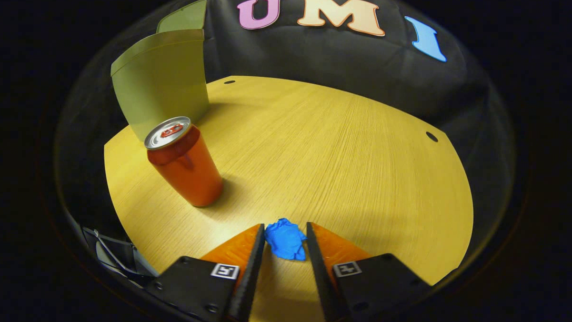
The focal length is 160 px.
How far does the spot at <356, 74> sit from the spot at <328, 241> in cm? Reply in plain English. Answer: A string stretched from the spot at <328, 241> to the spot at <356, 74> would measure 67.0 centimetres.
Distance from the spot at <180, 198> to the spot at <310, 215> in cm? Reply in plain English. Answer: A straight line from the spot at <310, 215> to the spot at <180, 198> would be 18.6 centimetres long.
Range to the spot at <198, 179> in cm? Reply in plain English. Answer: The z-distance from the camera to the spot at <198, 179> is 15.1 centimetres.
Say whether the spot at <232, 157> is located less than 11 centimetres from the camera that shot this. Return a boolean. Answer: False
